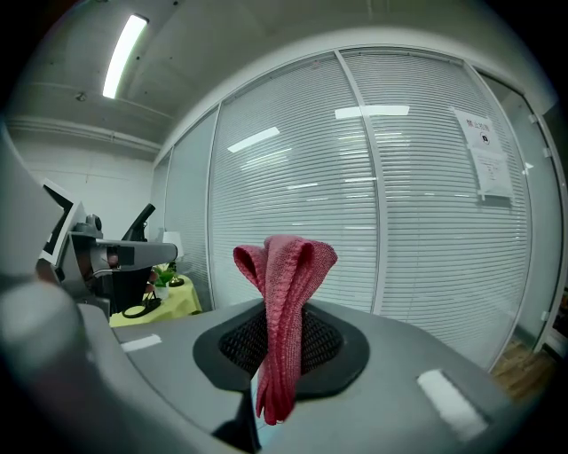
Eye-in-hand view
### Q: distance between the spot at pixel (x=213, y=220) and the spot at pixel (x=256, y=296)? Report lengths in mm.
677 mm

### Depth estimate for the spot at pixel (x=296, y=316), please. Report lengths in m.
0.079 m

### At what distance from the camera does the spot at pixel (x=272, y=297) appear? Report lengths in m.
0.081 m

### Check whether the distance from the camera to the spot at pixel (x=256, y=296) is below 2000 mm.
Yes

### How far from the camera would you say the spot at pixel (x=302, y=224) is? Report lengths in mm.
705 mm

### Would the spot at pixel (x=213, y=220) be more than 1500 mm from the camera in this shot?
No

